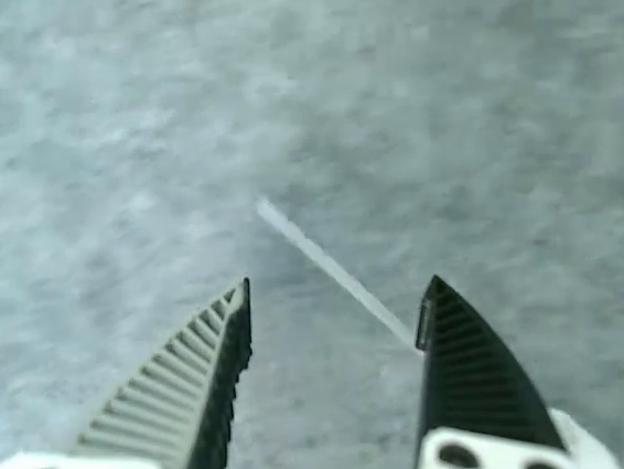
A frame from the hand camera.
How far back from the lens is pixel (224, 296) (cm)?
12.2 centimetres
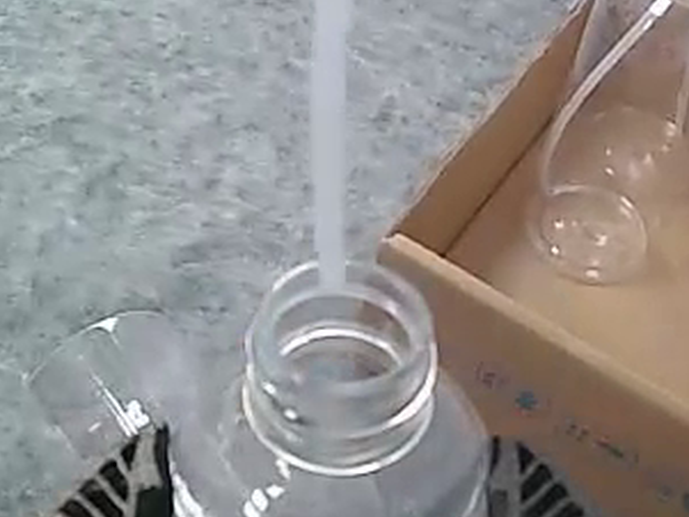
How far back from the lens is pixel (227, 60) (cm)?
37.2 centimetres
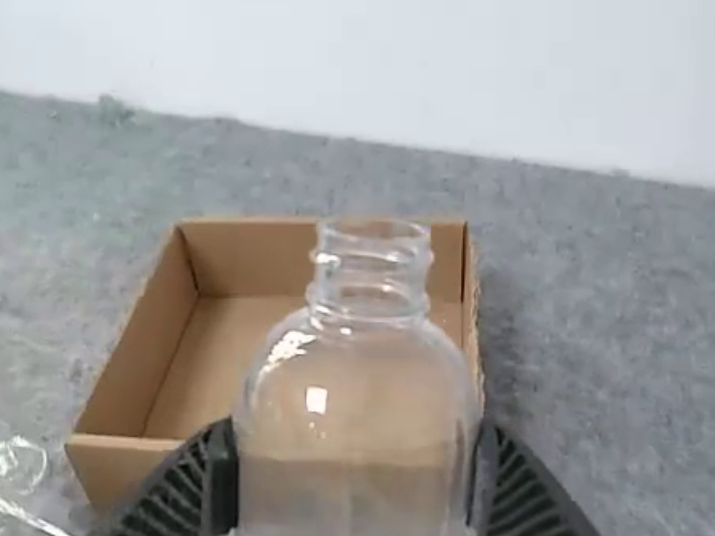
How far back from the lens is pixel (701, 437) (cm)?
35.4 centimetres
